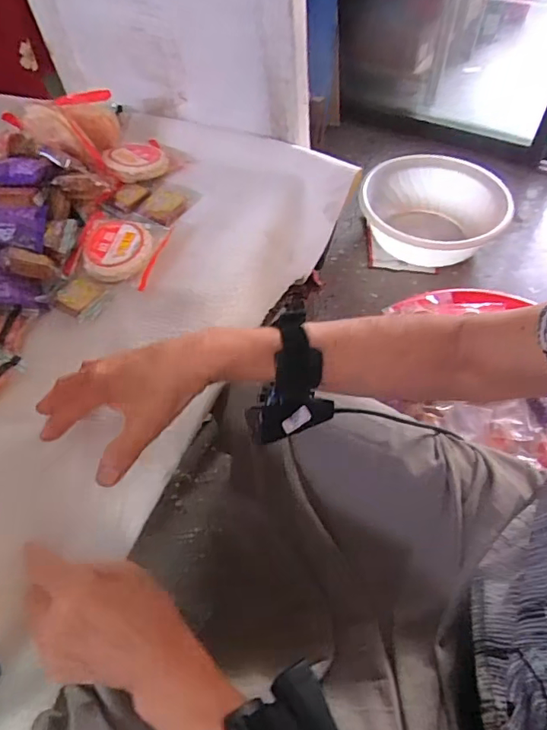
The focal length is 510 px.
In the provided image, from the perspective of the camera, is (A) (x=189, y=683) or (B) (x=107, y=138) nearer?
(A) (x=189, y=683)

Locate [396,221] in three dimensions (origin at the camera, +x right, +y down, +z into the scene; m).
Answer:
(0.326, -0.381, 1.337)

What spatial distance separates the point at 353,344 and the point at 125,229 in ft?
1.017

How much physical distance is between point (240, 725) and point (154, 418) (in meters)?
0.200

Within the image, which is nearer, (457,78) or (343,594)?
(343,594)

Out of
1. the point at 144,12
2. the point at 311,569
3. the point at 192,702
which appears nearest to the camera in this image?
the point at 192,702

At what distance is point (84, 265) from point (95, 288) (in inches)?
1.59

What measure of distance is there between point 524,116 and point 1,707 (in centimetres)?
228.0

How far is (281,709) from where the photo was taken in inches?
13.61

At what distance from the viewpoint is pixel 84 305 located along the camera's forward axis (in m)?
0.512

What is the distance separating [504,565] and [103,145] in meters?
0.640

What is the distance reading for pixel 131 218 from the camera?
59.8 centimetres

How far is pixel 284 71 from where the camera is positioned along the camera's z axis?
571 mm

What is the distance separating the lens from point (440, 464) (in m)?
0.473

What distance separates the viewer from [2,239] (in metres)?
0.528

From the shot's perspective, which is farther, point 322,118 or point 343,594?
point 322,118

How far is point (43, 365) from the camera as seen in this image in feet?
1.562

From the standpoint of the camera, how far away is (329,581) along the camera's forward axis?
47.2 centimetres

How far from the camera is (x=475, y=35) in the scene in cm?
168.7

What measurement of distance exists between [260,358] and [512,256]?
1.089m

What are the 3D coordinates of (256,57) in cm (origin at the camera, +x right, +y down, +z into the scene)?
(-1.9, -35.7, 58.6)

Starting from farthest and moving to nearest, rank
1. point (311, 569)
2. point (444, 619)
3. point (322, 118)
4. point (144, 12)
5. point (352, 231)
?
point (322, 118)
point (352, 231)
point (144, 12)
point (311, 569)
point (444, 619)

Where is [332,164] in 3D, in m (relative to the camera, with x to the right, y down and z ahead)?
(0.069, -0.238, 0.599)
